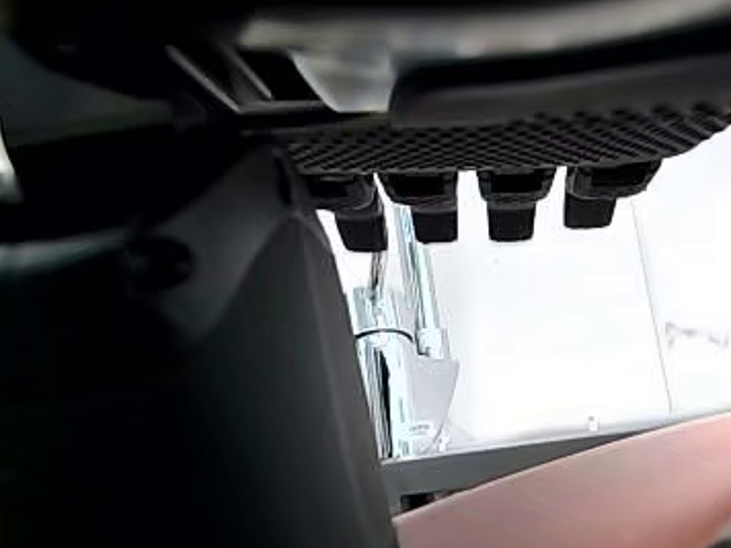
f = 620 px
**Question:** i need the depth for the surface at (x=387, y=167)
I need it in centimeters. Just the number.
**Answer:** 8.8

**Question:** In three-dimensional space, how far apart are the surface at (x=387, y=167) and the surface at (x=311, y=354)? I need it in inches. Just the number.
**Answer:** 1.4

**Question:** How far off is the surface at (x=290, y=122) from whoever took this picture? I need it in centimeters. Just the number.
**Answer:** 6.8

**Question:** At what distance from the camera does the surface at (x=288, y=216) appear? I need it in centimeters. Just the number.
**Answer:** 6.5

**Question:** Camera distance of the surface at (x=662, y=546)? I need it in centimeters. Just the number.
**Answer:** 11.7

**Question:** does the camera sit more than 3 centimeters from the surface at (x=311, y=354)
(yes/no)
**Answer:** yes

